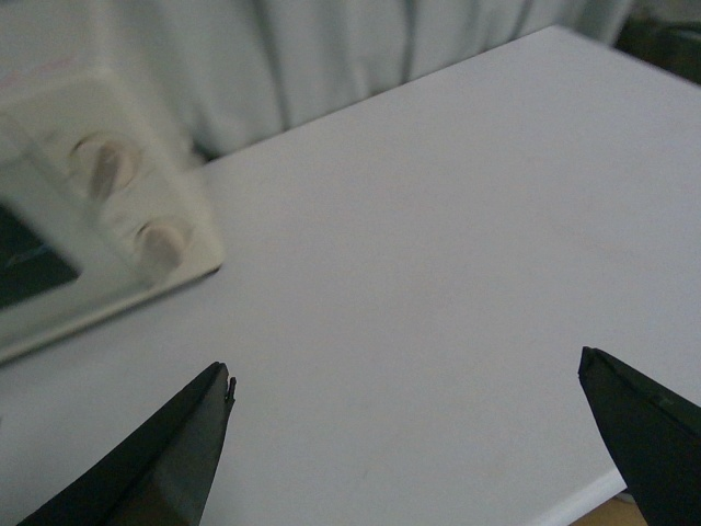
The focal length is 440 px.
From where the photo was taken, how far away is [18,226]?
285 millimetres

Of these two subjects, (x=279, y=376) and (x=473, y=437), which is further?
(x=279, y=376)

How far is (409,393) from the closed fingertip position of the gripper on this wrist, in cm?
22.1

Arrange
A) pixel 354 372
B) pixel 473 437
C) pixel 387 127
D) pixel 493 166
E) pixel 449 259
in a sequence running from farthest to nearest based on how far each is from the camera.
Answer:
pixel 387 127
pixel 493 166
pixel 449 259
pixel 354 372
pixel 473 437

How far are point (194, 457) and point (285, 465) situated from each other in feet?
0.752

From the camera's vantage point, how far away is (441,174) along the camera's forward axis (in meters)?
0.449

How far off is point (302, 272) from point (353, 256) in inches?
1.86

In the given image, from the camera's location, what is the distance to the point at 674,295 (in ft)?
1.071

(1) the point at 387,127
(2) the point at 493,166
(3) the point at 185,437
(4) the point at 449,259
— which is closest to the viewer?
(3) the point at 185,437

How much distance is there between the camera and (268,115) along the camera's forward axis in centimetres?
51.4

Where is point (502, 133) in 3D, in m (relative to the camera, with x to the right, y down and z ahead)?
(0.166, -0.148, 0.476)

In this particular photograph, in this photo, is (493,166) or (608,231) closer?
(608,231)

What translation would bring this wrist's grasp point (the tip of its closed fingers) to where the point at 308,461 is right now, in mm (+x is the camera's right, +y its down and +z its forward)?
(-36, 106, 189)

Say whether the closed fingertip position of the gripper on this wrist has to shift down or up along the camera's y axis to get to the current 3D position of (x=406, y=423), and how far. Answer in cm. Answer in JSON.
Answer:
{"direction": "down", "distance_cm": 8.3}

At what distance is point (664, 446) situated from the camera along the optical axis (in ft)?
0.250

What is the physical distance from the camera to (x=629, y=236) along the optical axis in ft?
1.200

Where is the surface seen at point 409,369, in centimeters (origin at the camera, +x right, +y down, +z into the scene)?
(4.3, 7.4, 32.0)

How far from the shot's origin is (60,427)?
0.331 metres

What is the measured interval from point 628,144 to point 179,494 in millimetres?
503

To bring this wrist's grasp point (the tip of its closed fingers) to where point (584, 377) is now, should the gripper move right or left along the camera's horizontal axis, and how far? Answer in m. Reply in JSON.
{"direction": "right", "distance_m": 0.046}

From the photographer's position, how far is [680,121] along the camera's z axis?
44.6 centimetres

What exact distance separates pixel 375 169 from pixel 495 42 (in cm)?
28.2

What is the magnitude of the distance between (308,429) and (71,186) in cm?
22.4

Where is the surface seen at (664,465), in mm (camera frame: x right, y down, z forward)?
(56, 35, 77)

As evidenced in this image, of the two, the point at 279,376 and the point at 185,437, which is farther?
the point at 279,376

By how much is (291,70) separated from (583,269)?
14.21 inches

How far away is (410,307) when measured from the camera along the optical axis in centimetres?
35.4
